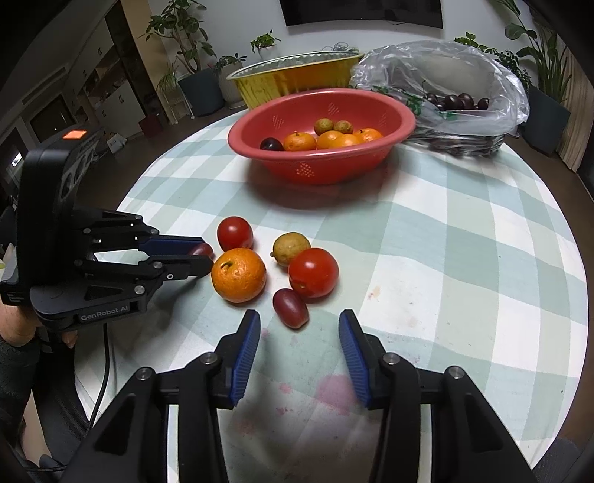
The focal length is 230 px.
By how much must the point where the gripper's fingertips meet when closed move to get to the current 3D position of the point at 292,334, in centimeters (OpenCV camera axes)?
(-0.5, 1.3, 1.2)

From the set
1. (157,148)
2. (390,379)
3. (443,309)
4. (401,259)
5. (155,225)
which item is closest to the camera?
(390,379)

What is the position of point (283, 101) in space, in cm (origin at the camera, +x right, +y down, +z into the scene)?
(-1.9, -20.9, 25.4)

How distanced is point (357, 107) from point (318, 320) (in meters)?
0.265

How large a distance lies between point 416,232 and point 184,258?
7.21 inches

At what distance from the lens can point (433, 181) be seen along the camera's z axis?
19.7 cm

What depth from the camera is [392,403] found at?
55 mm

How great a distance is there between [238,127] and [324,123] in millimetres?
111

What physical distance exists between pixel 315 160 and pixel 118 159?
3.469m

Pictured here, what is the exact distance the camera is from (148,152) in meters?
1.864

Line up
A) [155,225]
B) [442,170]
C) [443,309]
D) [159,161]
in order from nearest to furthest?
[443,309] → [442,170] → [155,225] → [159,161]

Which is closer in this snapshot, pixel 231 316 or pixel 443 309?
pixel 443 309

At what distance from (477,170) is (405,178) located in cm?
11.3

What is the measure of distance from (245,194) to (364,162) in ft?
0.414

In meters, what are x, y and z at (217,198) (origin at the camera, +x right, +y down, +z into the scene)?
(-0.091, -0.067, 0.240)

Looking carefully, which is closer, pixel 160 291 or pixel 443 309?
pixel 443 309

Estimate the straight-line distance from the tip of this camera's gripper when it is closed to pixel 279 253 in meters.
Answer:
0.050

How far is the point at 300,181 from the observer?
8.19 inches

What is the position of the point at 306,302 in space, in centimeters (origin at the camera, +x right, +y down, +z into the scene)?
(0.6, 3.0, 15.2)

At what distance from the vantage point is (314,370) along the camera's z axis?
4.94 inches

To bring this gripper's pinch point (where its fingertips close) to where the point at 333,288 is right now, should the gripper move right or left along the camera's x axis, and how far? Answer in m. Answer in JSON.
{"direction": "right", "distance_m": 0.021}

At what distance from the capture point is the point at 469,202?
174 mm

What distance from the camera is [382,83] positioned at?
0.874 ft

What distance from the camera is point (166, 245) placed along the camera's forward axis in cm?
16.7

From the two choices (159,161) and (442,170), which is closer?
(442,170)

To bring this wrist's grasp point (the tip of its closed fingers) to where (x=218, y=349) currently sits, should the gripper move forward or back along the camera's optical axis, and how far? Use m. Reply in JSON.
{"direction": "back", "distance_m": 0.042}

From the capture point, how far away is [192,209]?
0.784 feet
